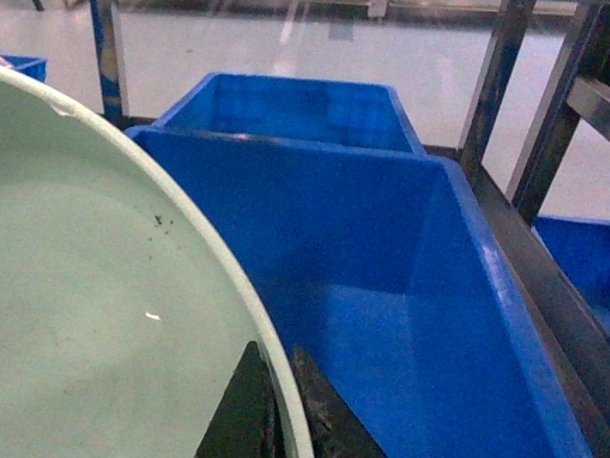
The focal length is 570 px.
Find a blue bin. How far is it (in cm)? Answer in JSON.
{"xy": [361, 114], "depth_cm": 100.9}
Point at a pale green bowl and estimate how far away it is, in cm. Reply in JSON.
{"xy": [10, 322], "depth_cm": 11.8}
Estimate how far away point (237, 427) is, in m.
0.07
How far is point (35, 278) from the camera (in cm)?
11.5
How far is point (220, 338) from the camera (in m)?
0.10
